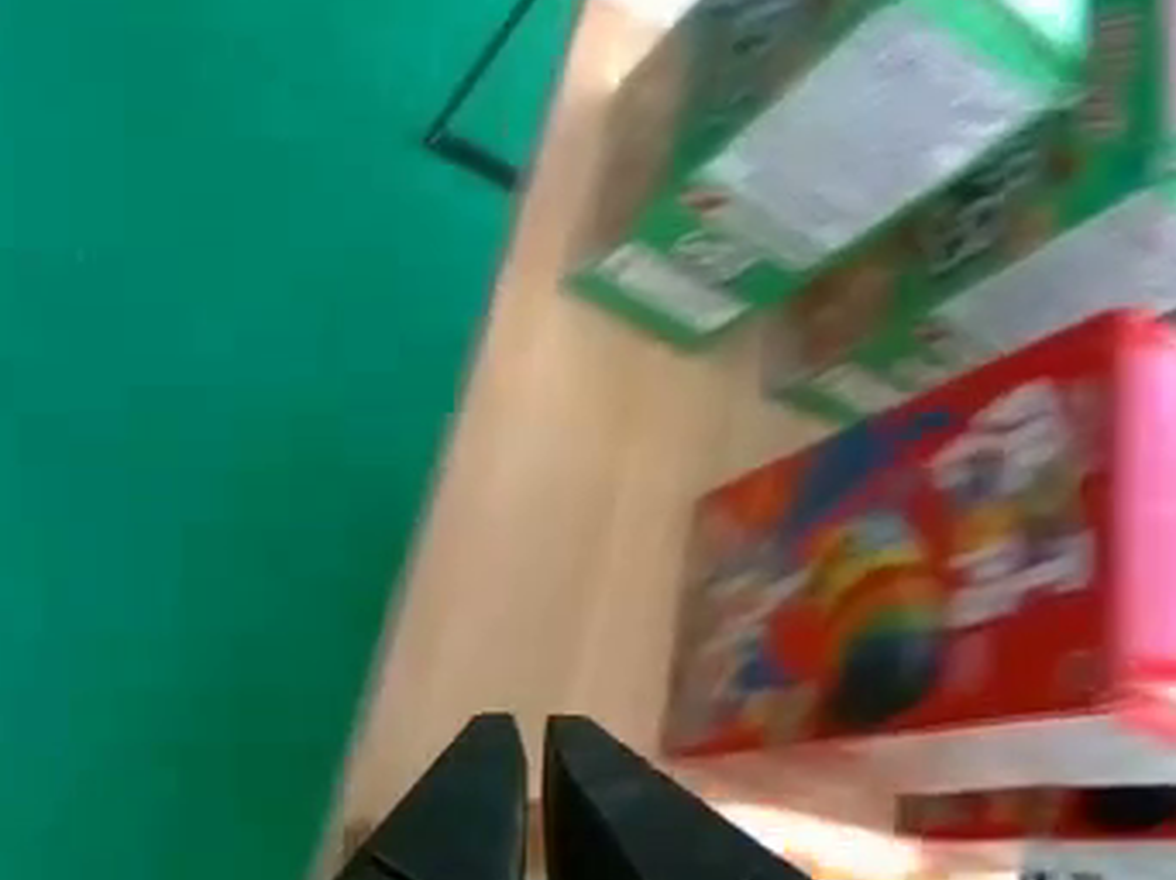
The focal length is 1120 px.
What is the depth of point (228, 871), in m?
0.37
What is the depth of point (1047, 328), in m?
0.25
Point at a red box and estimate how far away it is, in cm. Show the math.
Position in the image: (985, 596)
Endpoints: (970, 373), (982, 785)
Size in pixels = √((982 − 970)² + (785 − 373)²) = 412 px
True size ≈ 7.9 cm
Distance = focal length × true size ÷ size in pixels = 1120 × 7.9 ÷ 412 = 21.5 cm
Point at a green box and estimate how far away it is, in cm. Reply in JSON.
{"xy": [833, 87], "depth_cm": 20.9}
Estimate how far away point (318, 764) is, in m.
0.39
